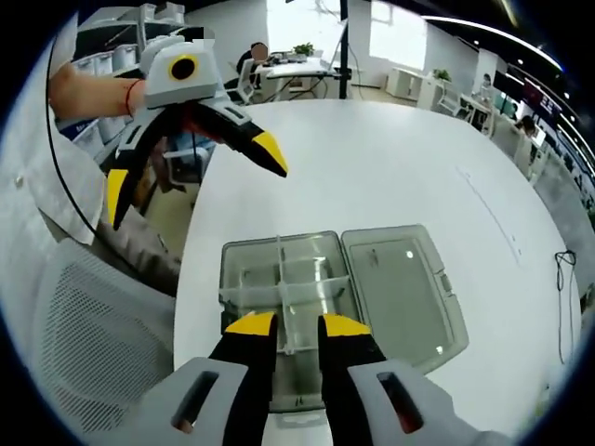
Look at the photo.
I need the actual distance from pixel (227, 241) to pixel (423, 238), not the on-screen one. (Unit: centimetres) Roughly is fine. Answer: 24
Pixel (171, 365) — depth in centimetres? Roughly is fine. Answer: 15
Hey, which is nearer the camera, pixel (423, 238) or pixel (243, 214)? Answer: pixel (423, 238)
